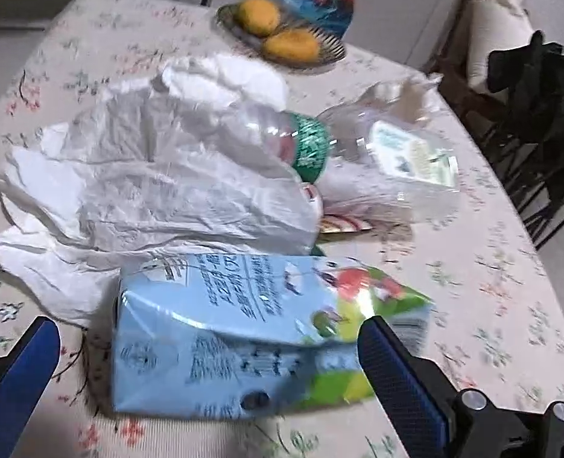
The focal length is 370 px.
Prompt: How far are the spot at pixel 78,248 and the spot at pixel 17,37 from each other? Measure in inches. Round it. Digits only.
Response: 51

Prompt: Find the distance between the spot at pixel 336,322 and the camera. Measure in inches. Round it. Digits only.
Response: 5

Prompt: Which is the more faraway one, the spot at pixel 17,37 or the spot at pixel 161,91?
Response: spot at pixel 17,37

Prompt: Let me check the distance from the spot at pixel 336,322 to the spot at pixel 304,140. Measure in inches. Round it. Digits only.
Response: 4

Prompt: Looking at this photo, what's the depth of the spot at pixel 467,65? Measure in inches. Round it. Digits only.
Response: 45

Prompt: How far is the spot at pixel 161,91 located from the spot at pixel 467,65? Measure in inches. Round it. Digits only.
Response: 53

